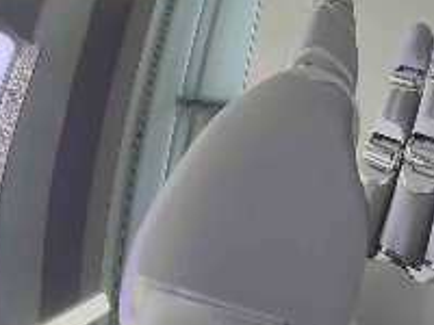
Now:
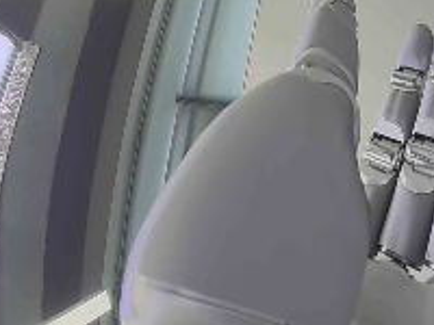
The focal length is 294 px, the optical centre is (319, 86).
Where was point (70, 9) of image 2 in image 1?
[71, 10]
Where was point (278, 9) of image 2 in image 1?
[278, 12]
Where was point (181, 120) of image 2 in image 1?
[180, 120]
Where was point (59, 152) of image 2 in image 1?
[59, 153]
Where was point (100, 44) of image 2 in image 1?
[101, 45]
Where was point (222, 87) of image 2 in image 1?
[222, 89]
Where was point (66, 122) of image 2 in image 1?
[66, 122]
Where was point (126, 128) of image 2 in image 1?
[126, 129]
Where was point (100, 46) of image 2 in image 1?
[101, 47]
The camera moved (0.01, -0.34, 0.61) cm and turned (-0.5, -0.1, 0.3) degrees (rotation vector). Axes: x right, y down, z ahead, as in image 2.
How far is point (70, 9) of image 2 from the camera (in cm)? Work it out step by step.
Match in image 1: (71, 10)
Lens distortion: too large to triangulate
Estimated depth ~ 144.0 cm
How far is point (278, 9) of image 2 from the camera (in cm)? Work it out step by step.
Match in image 1: (278, 12)
Lens distortion: too large to triangulate
Estimated depth ~ 120.3 cm
